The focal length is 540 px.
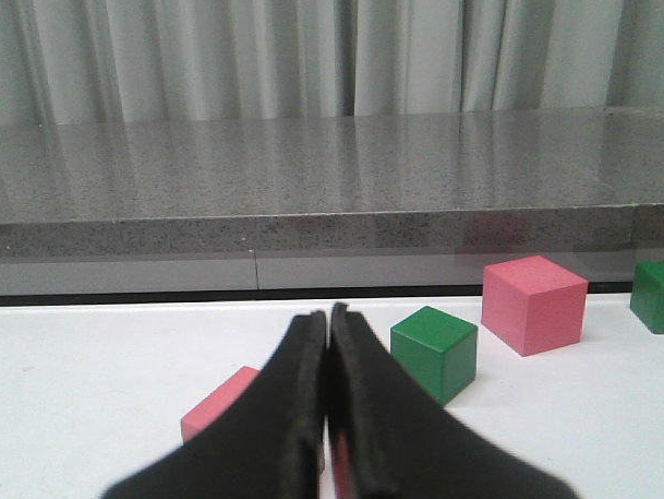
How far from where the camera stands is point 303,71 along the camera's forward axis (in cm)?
107.1

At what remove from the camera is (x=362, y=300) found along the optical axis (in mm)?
561

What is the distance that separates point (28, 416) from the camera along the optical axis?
0.417 metres

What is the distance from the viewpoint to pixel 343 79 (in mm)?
1064

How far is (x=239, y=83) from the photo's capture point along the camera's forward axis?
1.086 meters

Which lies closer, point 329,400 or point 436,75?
point 329,400

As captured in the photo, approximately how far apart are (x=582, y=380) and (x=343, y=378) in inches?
15.81

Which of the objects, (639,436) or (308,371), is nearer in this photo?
(308,371)

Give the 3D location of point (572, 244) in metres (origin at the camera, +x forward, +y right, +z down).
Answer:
(0.530, 0.235, -0.006)

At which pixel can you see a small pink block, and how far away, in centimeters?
(222, 396), 33.5 centimeters

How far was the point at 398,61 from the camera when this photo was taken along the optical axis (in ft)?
3.399

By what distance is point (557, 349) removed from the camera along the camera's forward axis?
469 mm

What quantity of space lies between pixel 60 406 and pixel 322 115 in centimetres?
79.4

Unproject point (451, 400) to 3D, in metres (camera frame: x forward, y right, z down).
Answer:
(0.415, 0.091, 0.113)

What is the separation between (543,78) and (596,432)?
832 mm

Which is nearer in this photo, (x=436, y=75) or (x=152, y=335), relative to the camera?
(x=152, y=335)

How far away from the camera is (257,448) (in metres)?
0.065

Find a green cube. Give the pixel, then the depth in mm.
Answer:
[435,353], 393 mm

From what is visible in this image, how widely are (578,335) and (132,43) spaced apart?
0.952 m
